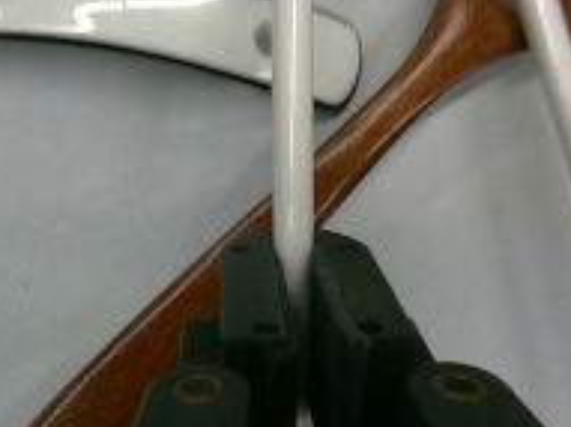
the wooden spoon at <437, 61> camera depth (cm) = 12.2
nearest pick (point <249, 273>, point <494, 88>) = point <249, 273>
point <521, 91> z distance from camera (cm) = 13.6
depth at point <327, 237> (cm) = 9.9
